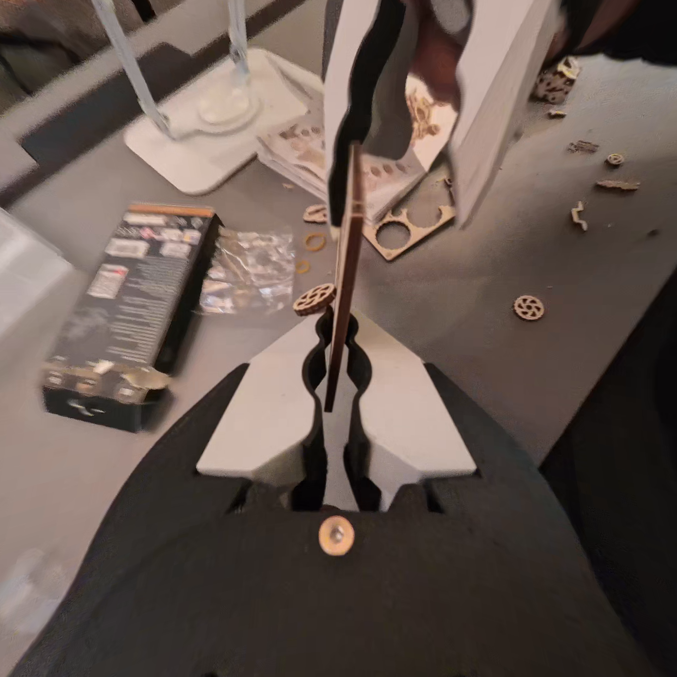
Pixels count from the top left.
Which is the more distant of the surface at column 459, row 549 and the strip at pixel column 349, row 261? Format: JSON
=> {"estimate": "strip at pixel column 349, row 261"}
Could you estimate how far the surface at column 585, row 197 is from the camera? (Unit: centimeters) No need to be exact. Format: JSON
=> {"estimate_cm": 26}
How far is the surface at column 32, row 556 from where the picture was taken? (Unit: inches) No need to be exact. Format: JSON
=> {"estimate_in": 8}
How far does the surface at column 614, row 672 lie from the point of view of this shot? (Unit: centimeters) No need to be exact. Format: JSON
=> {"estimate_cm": 4}
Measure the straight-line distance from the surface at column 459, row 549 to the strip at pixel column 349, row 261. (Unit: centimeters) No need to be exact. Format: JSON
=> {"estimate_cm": 7}
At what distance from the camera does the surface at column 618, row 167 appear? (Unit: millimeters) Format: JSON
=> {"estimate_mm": 268}
